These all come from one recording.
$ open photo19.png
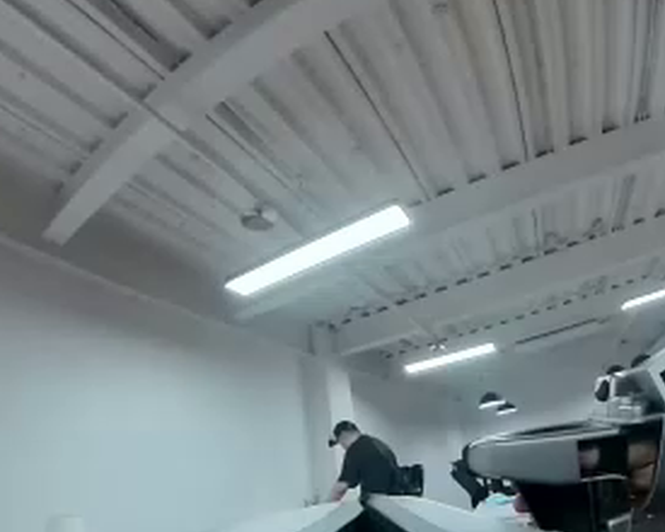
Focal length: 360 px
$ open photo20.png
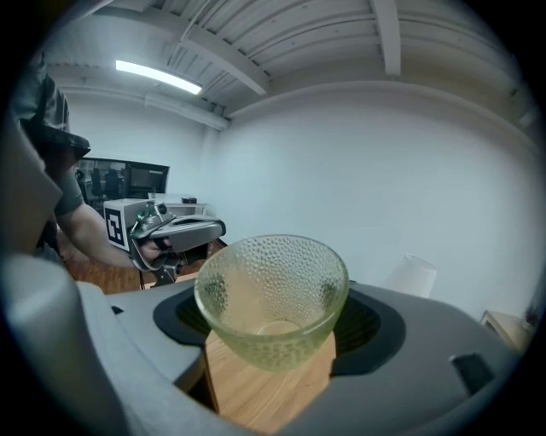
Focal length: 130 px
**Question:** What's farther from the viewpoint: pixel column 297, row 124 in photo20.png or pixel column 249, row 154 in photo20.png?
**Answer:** Pixel column 249, row 154 in photo20.png

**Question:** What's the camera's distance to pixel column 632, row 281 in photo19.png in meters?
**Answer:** Roughly 3.18 metres

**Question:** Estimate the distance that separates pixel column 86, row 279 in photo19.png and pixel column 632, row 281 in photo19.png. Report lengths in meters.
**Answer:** Roughly 4.81 metres

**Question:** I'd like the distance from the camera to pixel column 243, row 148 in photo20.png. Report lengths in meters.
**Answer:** Roughly 1.64 metres

